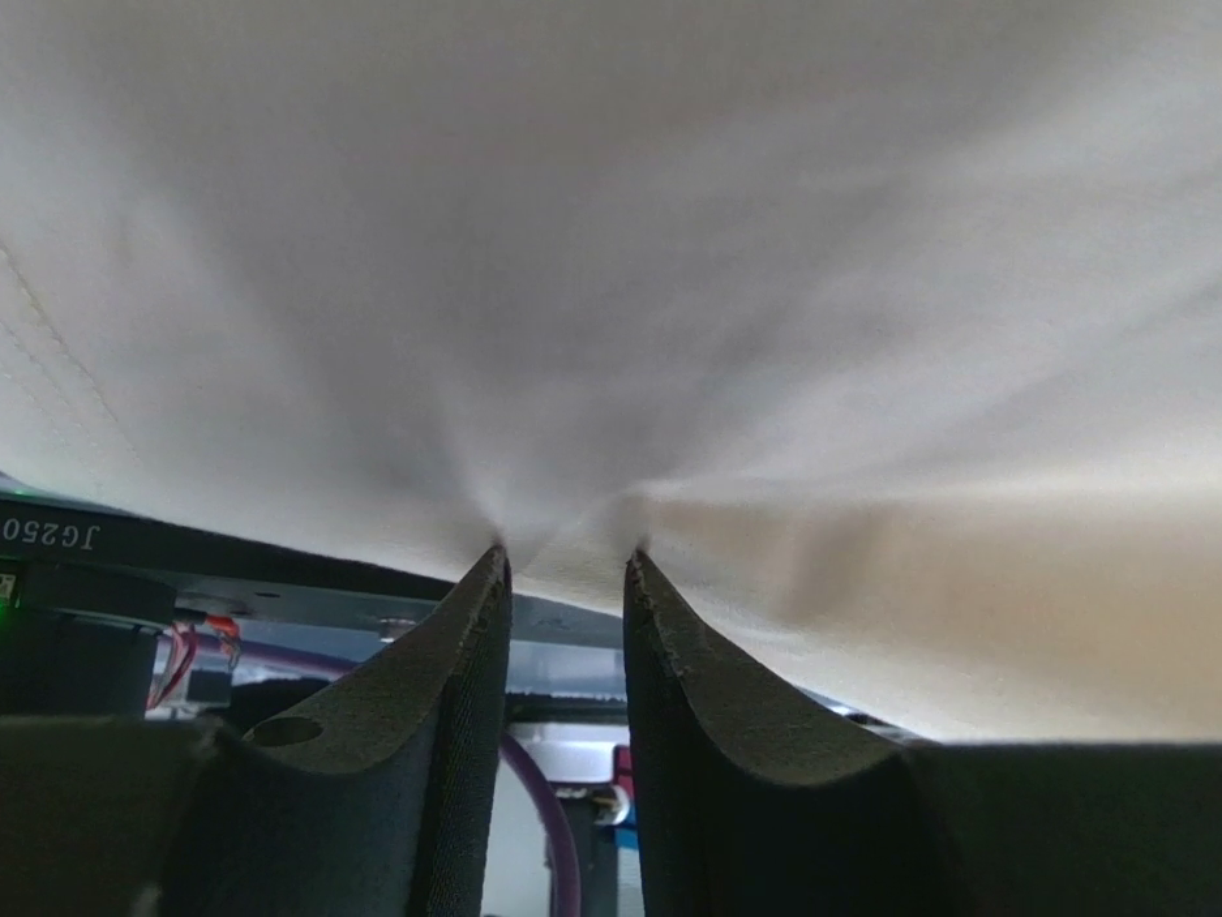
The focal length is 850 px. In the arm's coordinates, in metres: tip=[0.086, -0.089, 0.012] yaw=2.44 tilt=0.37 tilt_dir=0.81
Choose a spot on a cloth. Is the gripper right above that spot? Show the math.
Cloth: pixel (849, 286)
Where the gripper would land: (564, 554)
Offset right in the image ~ 0.031 m
Offset up in the image ~ 0.068 m
Image right, in the arm's axes = (cos(yaw), sin(yaw)) = (cos(2.44), sin(2.44)) = (-0.764, 0.645)
Image up, in the arm's axes = (-sin(yaw), cos(yaw)) = (-0.645, -0.764)
Move = offset right * image right + offset up * image up = 0.031 * (-0.764, 0.645) + 0.068 * (-0.645, -0.764) = (-0.068, -0.032) m
Goal = tip + move = (0.086, -0.089) + (-0.068, -0.032) = (0.018, -0.121) m
Distance to move = sqrt((-0.068)**2 + (-0.032)**2) = 0.075 m
Lined up (within 0.02 m)? 0.075 >= 0.02, so no
